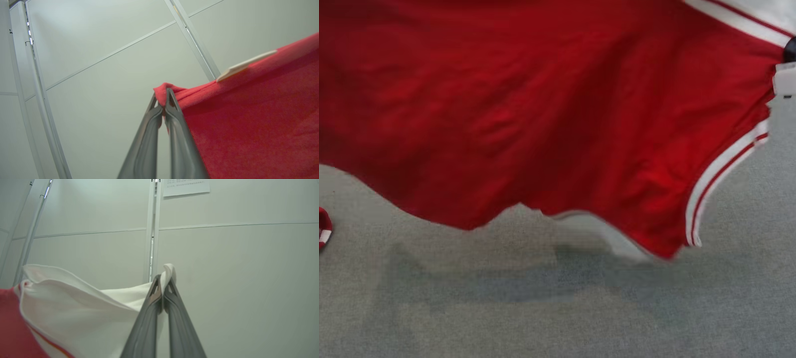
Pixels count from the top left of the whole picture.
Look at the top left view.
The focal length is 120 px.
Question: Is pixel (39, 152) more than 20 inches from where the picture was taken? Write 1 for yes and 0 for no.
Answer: 1

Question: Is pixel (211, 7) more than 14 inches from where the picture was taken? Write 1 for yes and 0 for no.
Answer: 1

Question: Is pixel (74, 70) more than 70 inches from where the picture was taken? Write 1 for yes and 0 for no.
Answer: 0

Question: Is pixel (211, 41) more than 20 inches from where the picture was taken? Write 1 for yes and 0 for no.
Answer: 1

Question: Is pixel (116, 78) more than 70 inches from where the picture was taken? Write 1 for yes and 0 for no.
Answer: 0

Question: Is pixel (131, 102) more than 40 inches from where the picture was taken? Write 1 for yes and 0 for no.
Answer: 0

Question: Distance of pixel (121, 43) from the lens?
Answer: It's roughly 30.7 inches from the lens.

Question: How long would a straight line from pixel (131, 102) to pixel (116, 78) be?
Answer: I'd say 7.2 inches.

